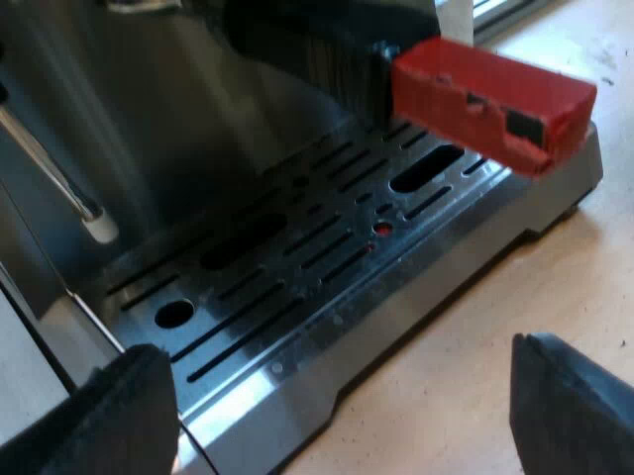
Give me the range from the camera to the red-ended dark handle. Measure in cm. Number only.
13.5
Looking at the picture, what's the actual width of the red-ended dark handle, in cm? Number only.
2.4
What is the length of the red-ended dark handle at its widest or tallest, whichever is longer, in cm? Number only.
4.9
